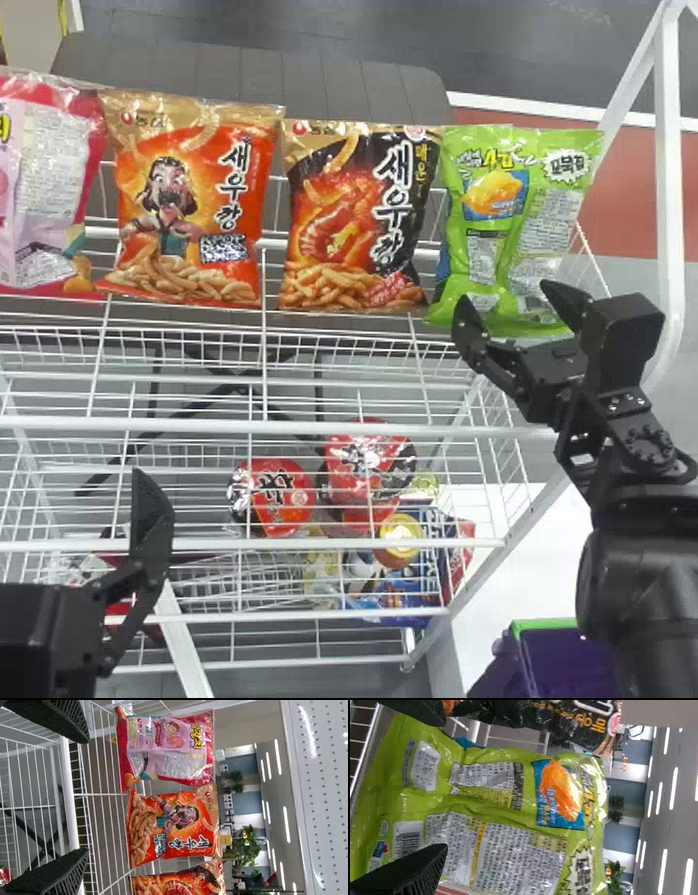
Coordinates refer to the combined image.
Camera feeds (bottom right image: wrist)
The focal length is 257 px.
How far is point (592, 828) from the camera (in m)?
0.253
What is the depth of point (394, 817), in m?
0.188
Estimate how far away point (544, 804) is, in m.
0.232
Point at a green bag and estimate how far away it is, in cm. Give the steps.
Location: (497, 824)
Edges: (357, 795), (603, 831)
Size in pixels = sqrt((603 - 357)**2 + (831 - 795)**2) = 249 px
Real size ~ 22.3 cm
Depth = focal length * real size / size in pixels = 257 * 22.3 / 249 = 23.0 cm
